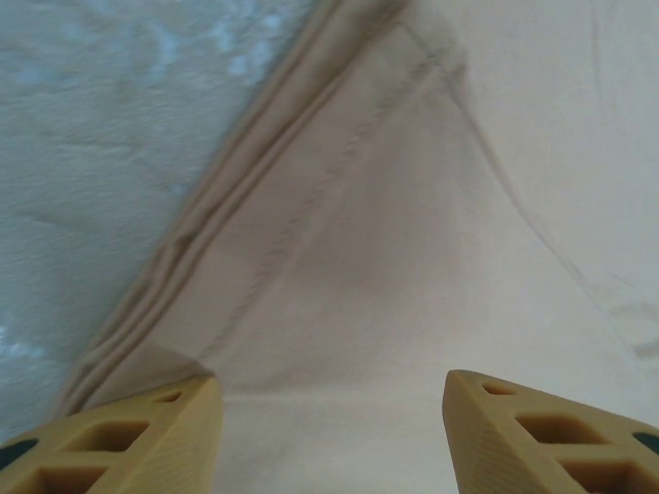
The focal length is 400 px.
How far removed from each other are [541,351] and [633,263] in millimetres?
65

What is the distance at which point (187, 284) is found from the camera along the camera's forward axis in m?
0.09

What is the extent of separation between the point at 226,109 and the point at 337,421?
0.314ft

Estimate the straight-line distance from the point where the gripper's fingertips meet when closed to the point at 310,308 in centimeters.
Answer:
2.4

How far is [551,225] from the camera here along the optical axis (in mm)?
148

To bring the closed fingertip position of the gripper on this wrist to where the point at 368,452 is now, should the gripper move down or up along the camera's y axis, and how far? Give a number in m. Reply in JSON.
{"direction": "down", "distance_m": 0.036}

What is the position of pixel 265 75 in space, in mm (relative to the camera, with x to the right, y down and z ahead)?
(-13, -38, 89)

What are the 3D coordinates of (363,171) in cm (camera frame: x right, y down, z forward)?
(1.0, -1.9, 10.7)

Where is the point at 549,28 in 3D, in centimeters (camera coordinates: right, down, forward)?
(7.0, -6.7, 12.4)

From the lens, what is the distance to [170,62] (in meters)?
0.08

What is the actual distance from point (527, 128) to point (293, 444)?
4.87 inches

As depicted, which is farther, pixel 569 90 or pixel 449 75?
pixel 569 90

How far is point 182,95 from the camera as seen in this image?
83mm

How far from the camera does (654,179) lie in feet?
0.56

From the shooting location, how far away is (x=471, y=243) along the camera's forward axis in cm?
13.1

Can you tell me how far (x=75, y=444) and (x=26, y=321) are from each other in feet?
0.10

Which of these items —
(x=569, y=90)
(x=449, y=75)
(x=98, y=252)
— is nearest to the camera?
(x=98, y=252)

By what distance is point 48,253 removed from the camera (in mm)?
79

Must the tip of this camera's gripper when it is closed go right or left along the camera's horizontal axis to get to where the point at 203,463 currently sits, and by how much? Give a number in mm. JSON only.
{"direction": "left", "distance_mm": 26}

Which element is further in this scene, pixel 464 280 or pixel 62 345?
pixel 464 280

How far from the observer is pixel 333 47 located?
0.10 m

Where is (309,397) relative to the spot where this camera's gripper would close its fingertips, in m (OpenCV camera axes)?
(-0.005, 0.011, 0.024)

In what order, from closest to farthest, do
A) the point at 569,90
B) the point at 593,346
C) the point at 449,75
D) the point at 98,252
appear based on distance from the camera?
the point at 98,252, the point at 449,75, the point at 569,90, the point at 593,346

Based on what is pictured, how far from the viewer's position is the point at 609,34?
13.6cm

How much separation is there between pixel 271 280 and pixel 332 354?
31 mm

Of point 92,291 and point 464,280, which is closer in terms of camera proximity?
point 92,291
